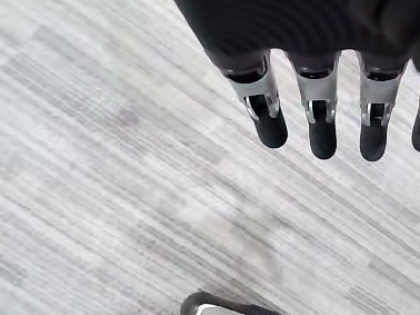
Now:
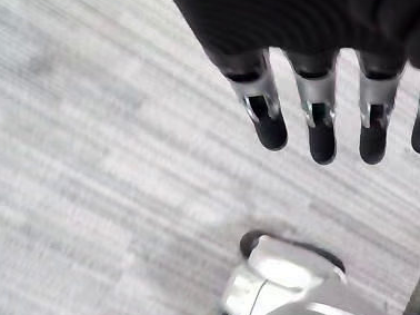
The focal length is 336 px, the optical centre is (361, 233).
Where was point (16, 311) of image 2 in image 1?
out of view
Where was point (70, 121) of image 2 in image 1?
[152, 172]
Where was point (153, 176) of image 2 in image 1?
[224, 229]
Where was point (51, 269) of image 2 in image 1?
out of view
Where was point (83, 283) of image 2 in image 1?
out of view
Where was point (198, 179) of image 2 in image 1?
[265, 234]
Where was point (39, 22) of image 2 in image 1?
[130, 75]
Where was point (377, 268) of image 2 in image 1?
out of view
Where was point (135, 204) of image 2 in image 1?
[204, 255]
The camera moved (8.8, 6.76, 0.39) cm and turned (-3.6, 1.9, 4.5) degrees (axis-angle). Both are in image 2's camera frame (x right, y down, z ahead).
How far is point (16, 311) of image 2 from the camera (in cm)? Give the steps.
In image 1: out of view, so can't triangulate
Depth ≈ 48.0 cm
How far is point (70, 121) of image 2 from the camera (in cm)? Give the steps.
In image 1: (152, 172)
Lens distortion: small
With the camera's turn undone = (152, 172) rotated by (3.6, -1.9, -4.5) degrees = (128, 166)
Parallax in x = 128 - 70 = 58 px
Pixels from centre = 128 - 361 = -233 px
Depth = (focal length * move right - pixels from centre * move ahead) / parallax = (336 * 8.8 - (-233) * 0.39) / 58 = (2956.8 - (-90.87)) / 58 = 3047.67 / 58 = 52.5 cm
